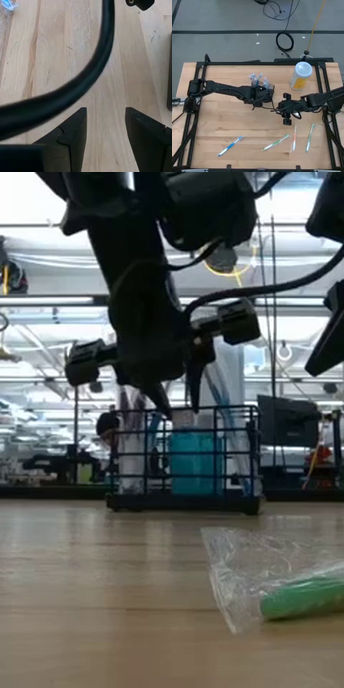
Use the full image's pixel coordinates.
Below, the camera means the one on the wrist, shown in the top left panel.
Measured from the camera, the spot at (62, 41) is 264mm away.
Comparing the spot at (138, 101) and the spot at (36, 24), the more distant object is the spot at (36, 24).
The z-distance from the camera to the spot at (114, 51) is 258mm.
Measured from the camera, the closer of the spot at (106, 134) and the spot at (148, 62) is the spot at (106, 134).
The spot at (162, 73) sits 245mm from the camera.
